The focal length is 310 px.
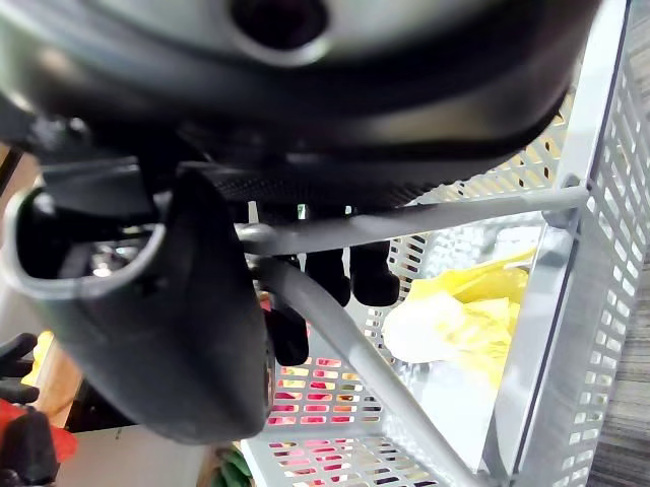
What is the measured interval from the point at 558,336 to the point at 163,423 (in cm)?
16.3

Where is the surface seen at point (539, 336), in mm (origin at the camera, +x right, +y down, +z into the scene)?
(98, 42, 144)

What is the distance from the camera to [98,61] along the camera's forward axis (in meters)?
0.037

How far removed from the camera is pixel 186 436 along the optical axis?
0.068 meters

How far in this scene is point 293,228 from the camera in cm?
8.8

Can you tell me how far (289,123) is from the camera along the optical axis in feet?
0.149

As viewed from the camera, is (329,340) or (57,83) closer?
(57,83)

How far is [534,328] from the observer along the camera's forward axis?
0.145m

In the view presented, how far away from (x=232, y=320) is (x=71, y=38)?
0.157 feet

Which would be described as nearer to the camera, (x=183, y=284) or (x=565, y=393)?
(x=183, y=284)

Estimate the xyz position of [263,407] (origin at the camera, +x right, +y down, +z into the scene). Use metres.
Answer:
(-0.017, 0.041, 0.079)

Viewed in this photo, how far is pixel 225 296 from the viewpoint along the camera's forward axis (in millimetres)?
58

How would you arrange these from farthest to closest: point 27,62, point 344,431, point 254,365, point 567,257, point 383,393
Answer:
point 344,431 > point 567,257 > point 383,393 > point 254,365 > point 27,62

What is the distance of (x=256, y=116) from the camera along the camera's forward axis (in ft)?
0.145

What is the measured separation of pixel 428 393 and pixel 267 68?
0.358m

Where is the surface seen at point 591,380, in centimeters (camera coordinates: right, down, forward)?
(17.8, 9.1, 20.7)

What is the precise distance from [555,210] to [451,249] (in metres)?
0.222

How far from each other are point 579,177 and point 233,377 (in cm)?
17.8

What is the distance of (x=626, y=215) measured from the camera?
0.655 ft

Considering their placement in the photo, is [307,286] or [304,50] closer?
[304,50]

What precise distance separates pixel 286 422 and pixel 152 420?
274mm

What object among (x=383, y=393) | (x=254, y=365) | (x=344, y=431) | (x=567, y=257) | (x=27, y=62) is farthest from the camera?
(x=344, y=431)

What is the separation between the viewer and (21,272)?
0.144 ft
